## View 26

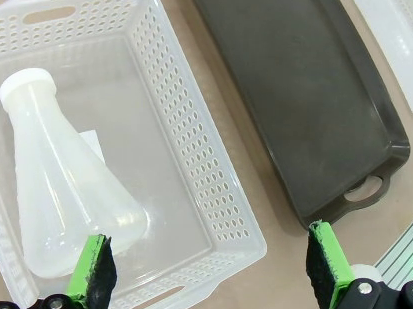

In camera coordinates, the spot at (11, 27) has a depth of 285mm.
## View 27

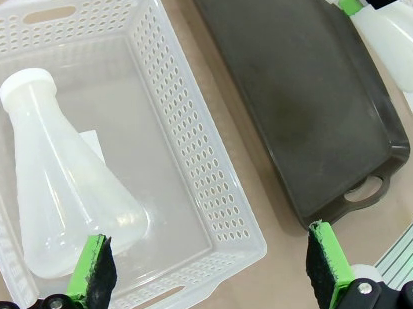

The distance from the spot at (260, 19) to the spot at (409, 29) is 209mm.
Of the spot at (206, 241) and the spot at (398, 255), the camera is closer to the spot at (206, 241).
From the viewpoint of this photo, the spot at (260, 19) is 487mm away.
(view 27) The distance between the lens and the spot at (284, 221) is 423mm.
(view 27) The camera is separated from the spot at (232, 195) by 325mm.
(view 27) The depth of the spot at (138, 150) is 366mm.
